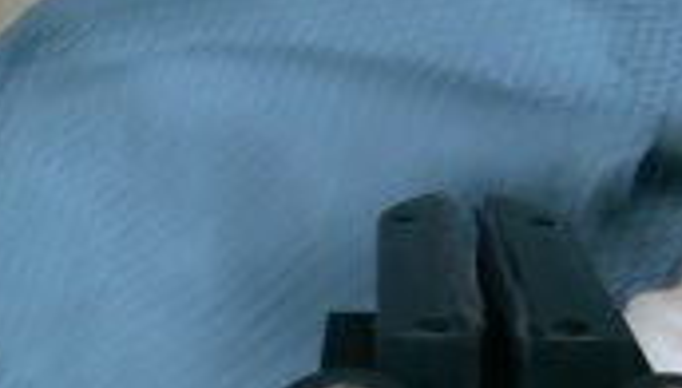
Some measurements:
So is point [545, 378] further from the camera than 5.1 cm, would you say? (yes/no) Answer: yes
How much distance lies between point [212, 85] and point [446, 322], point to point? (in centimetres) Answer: Looks like 6.6 cm.
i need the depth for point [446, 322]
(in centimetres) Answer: That's 7.4 cm.
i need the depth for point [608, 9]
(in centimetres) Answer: Looks like 16.2 cm.
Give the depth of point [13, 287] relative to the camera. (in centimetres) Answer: Approximately 11.6 cm.
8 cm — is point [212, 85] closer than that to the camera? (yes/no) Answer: no
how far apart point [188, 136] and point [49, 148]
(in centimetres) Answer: They're about 2.0 cm apart.
